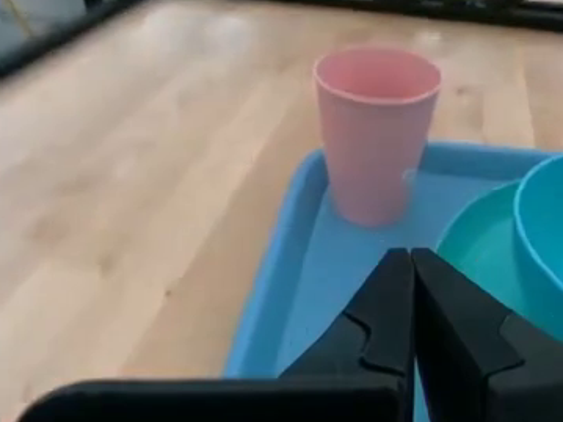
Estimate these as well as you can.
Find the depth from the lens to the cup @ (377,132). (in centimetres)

Somewhere near 29.7 centimetres.

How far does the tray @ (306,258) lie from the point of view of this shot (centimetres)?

It's about 32.4 centimetres away.

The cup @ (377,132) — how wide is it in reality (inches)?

About 2.7 inches, judging by the image.

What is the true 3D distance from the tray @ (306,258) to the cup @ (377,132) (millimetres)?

That's roughly 93 millimetres.

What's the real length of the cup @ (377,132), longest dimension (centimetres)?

Approximately 11.9 centimetres.

